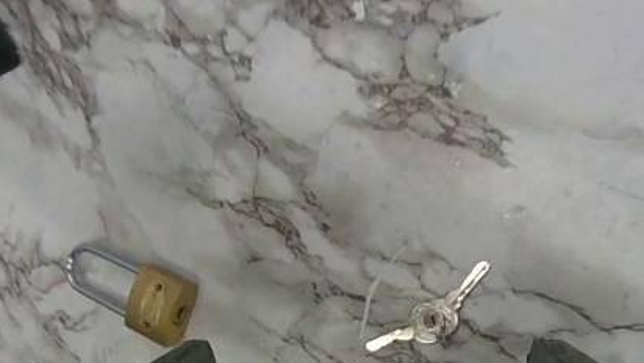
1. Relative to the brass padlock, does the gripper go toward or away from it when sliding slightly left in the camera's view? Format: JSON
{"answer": "toward"}
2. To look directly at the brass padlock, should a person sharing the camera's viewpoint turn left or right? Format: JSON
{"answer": "left"}
